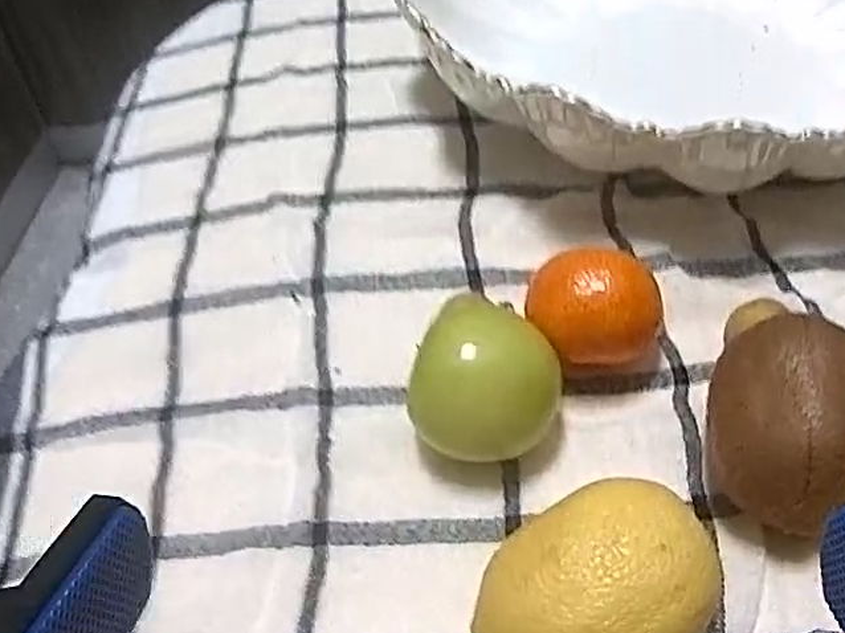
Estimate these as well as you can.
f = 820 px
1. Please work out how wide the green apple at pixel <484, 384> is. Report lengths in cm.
about 4.4 centimetres
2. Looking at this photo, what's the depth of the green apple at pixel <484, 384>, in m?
about 0.230 metres
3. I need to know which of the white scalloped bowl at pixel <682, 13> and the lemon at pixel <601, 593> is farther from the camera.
the white scalloped bowl
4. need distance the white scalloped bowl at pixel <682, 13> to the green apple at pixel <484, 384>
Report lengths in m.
about 0.282 metres
